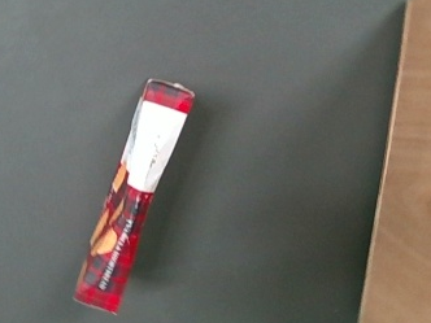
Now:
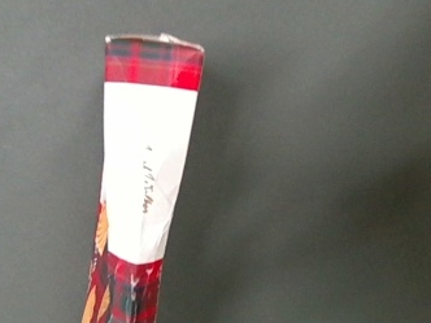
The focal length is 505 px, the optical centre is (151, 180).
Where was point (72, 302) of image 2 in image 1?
[89, 220]
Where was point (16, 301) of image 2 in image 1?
[56, 212]
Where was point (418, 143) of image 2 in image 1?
[310, 166]
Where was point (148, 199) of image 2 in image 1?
[153, 160]
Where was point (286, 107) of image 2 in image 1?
[238, 129]
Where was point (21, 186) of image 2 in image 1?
[75, 144]
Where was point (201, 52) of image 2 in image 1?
[193, 96]
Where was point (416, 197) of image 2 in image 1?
[303, 197]
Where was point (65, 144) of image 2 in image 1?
[106, 125]
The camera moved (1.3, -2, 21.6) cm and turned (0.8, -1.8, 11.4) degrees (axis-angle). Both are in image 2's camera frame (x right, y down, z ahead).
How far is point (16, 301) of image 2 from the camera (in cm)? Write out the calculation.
In image 1: (56, 212)
Lens distortion: small
With the camera's turn undone = (56, 212) rotated by (-0.8, 1.8, -11.4) degrees = (81, 235)
Shift in y = 235 - 301 = -66 px
Pixels from centre = 235 - 180 = 55 px
Depth = (focal length × move down - pixels from centre × move ahead) / shift = (505 × (-2) - 55 × 21.6) / (-66) = (-1010 - 1188) / (-66) = -2198 / (-66) = 33.3 cm
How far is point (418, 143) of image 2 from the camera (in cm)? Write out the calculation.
In image 1: (310, 166)
Lens distortion: small
With the camera's turn undone = (310, 166) rotated by (-0.8, 1.8, -11.4) degrees = (322, 140)
Shift in x = 322 - 418 = -96 px
Pixels from centre = 322 - 151 = 171 px
Depth = (focal length × move right - pixels from centre × move ahead) / shift = (505 × 1.3 - 171 × 21.6) / (-96) = (656.5 - 3693.6) / (-96) = -3037.1 / (-96) = 31.6 cm
